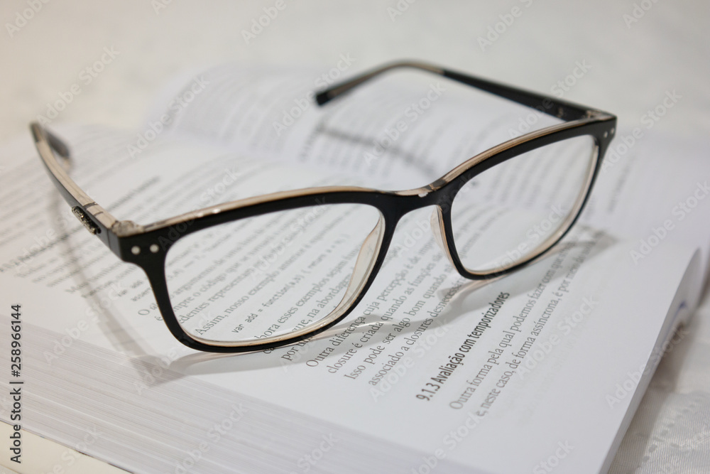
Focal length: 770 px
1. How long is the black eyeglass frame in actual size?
Best guess, 0.123 meters.
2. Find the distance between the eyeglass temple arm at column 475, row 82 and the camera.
Close to 0.272 meters.
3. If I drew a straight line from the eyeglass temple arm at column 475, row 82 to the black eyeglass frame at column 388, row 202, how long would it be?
That's roughly 0.106 meters.
